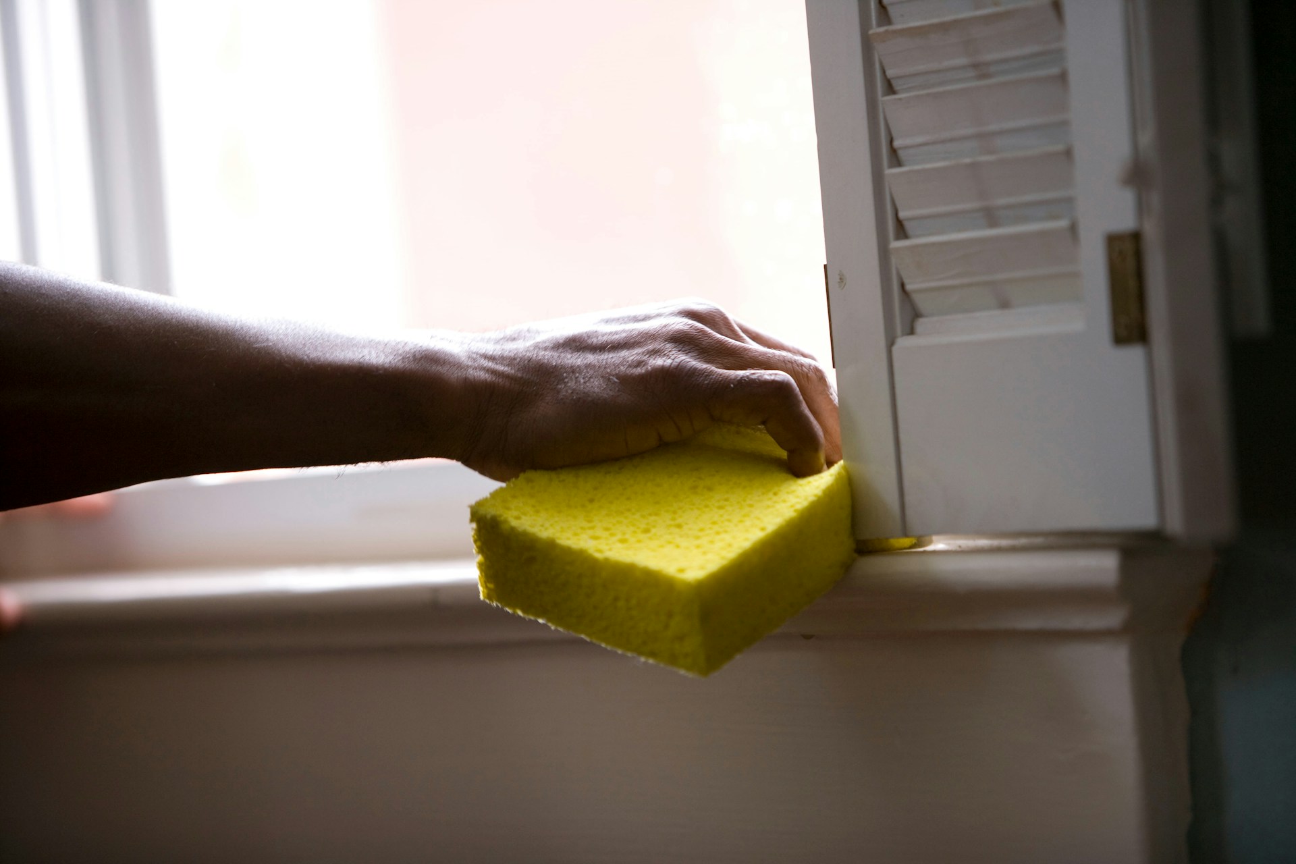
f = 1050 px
gripper opening for the yellow sponge (meters): 0.10
camera-to-yellow sponge distance (meters): 0.44
true length of the brass hinge seen at 1126,287 (meters): 0.05
